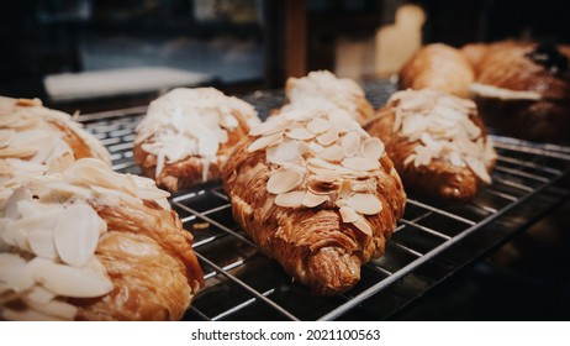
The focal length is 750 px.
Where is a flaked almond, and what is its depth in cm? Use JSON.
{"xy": [72, 281], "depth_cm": 24.8}
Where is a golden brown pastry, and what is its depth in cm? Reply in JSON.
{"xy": [316, 195], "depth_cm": 30.1}
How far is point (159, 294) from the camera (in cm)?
26.2
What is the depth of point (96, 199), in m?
0.274
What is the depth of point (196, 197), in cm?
38.4
